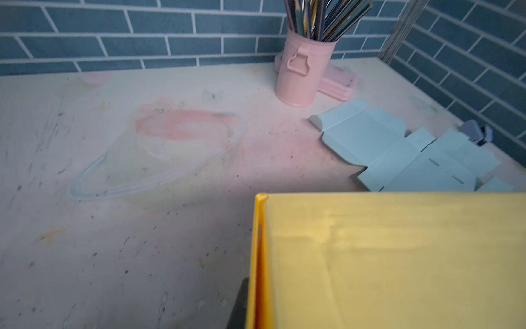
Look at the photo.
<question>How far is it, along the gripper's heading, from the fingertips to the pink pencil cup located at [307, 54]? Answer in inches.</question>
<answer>12.5 inches</answer>
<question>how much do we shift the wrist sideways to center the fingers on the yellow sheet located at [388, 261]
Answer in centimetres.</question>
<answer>5.7 centimetres to the right</answer>
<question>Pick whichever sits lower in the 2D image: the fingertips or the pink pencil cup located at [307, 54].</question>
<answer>the fingertips</answer>
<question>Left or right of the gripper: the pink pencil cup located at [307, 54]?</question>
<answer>right</answer>
